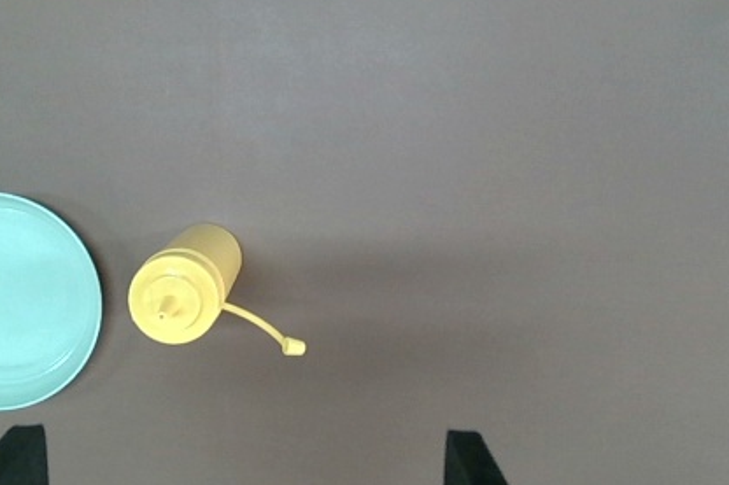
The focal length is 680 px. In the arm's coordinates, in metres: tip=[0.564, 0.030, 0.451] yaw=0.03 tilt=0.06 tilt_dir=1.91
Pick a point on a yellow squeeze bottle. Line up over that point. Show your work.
Yellow squeeze bottle: at (177, 293)
Going straight down, the gripper lands at: (289, 235)
Gap right in the image ≈ -0.071 m
Gap up in the image ≈ -0.018 m
Image right, in the arm's axes = (cos(yaw), sin(yaw)) = (cos(0.03), sin(0.03)) = (1.000, 0.030)
Image up, in the arm's axes = (-sin(yaw), cos(yaw)) = (-0.030, 1.000)
Move = gap right × image right + gap up × image up = -0.071 × (1.000, 0.030) + (-0.018) × (-0.030, 1.000) = (-0.070, -0.020) m
Target = tip + move = (0.564, 0.030) + (-0.070, -0.020) = (0.494, 0.010) m
Length of the move = √((-0.070)² + (-0.020)²) = 0.073 m
Already lined up (within 0.02 m)? 0.073 ≥ 0.02, so no
